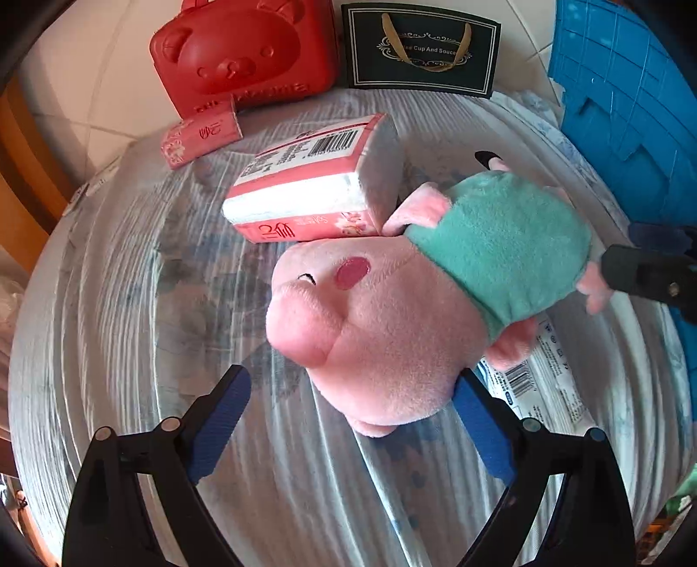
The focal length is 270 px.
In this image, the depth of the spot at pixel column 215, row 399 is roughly 0.08 m.
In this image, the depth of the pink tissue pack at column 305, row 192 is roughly 0.14 m.
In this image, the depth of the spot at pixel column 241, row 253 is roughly 0.21 m.
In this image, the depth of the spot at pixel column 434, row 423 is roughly 0.14 m.
